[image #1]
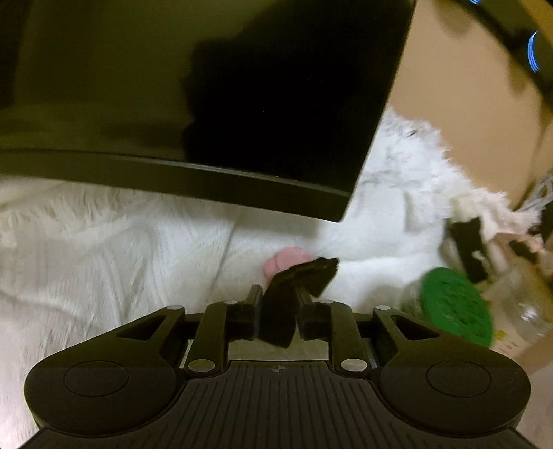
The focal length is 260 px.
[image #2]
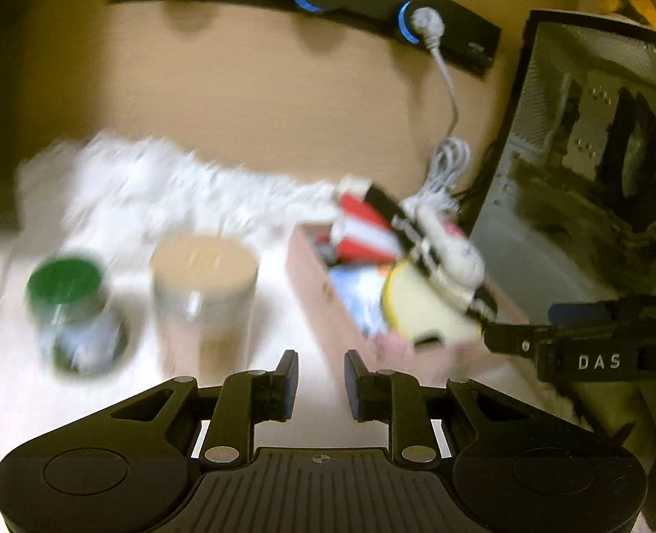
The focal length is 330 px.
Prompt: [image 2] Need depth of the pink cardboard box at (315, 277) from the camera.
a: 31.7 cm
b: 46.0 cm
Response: a

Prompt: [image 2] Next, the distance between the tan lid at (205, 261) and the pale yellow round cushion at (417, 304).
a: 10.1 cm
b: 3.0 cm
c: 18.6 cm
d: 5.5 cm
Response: c

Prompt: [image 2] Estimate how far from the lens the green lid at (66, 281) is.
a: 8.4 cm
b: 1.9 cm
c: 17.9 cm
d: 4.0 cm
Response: c

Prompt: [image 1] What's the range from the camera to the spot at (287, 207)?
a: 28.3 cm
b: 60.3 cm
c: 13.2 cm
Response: c

